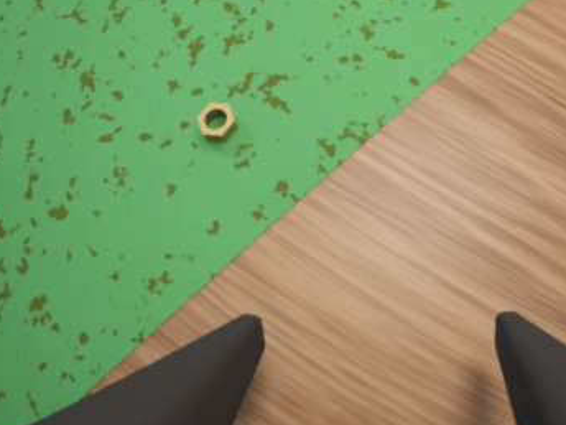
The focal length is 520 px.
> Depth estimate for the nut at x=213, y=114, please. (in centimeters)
20 centimeters
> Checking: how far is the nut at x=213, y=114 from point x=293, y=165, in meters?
0.04 meters
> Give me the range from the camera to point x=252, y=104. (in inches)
8 inches
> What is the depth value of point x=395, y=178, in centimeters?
18 centimeters
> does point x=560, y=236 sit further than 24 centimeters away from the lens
nope
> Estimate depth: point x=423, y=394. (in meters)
0.16 meters
